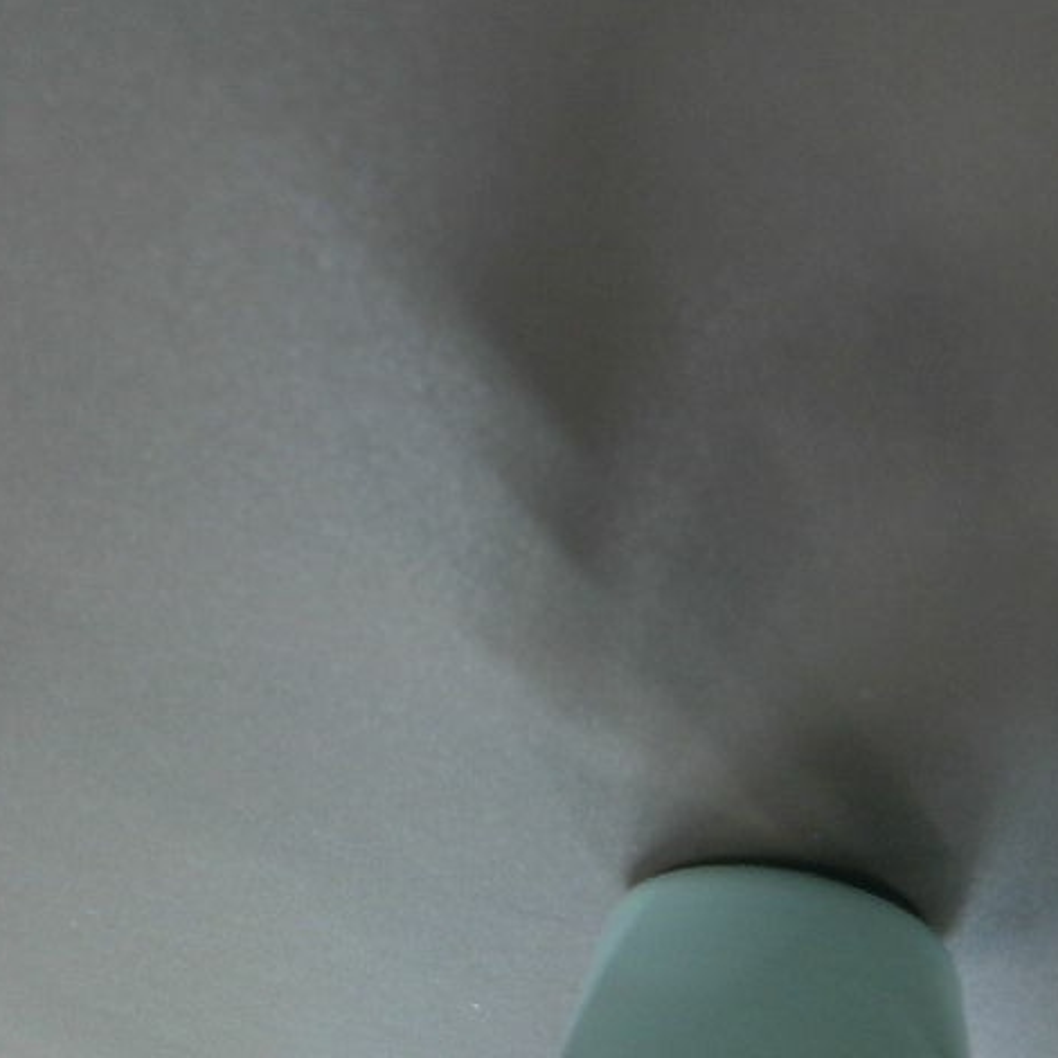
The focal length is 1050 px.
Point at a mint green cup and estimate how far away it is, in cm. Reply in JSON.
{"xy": [723, 962], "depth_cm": 14.6}
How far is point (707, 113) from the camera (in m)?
0.070
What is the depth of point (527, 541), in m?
0.109
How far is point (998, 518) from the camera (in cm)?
9.4
